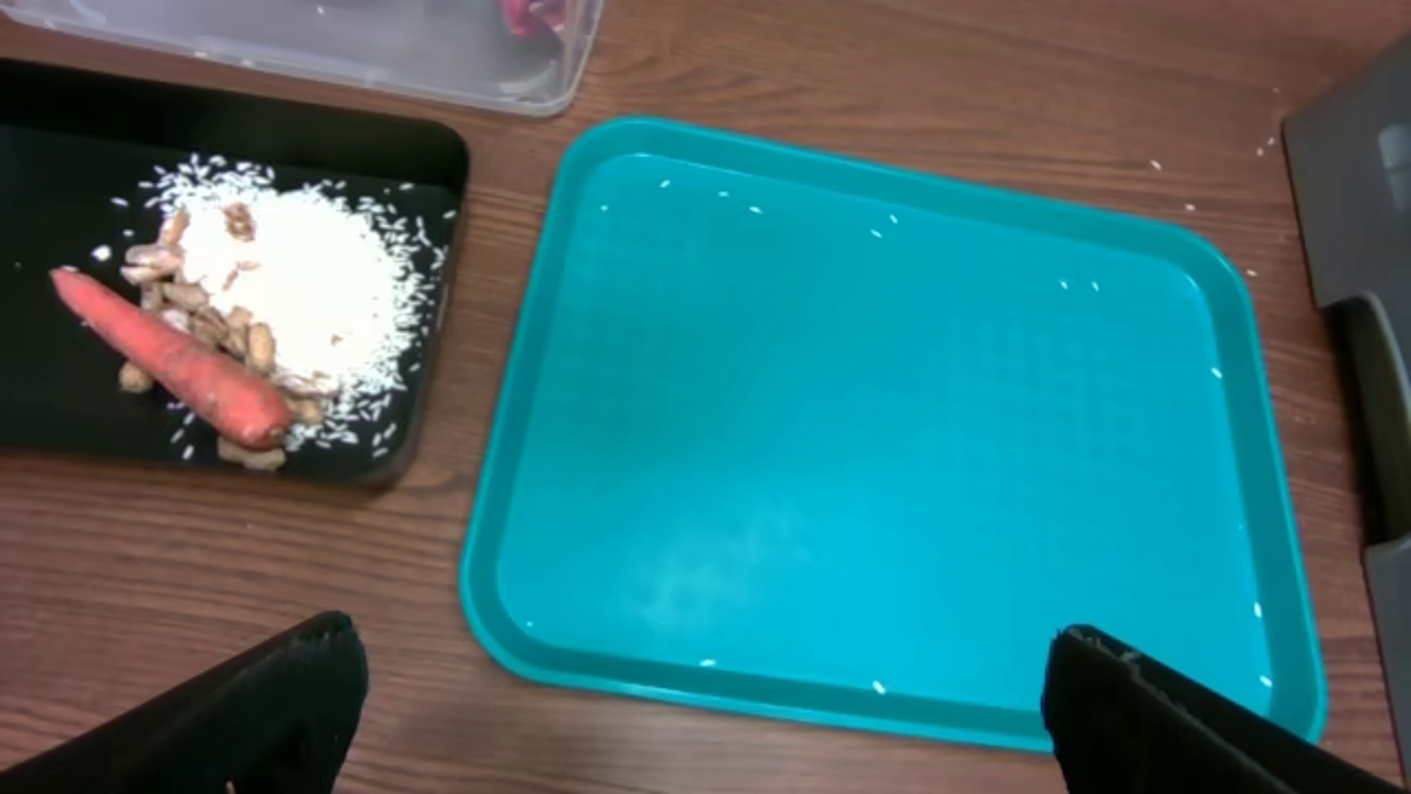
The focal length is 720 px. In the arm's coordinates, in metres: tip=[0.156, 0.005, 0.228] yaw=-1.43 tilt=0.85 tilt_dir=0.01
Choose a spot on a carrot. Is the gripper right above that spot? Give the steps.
Carrot: pixel (228, 395)
Where the gripper would land: (621, 675)
Error right in the image ≈ -0.169 m
Error up in the image ≈ 0.105 m
Image right, in the arm's axes = (cos(yaw), sin(yaw)) = (cos(-1.43), sin(-1.43)) = (0.140, -0.990)
Image up, in the arm's axes = (-sin(yaw), cos(yaw)) = (0.990, 0.140)
Move = error right × image right + error up × image up = -0.169 × (0.140, -0.990) + 0.105 × (0.990, 0.140) = (0.080, 0.182) m
Target = tip + move = (0.156, 0.005) + (0.080, 0.182) = (0.236, 0.187) m
Distance to move = √(0.080² + 0.182²) = 0.199 m
Lined up (within 0.02 m)? 0.199 ≥ 0.02, so no
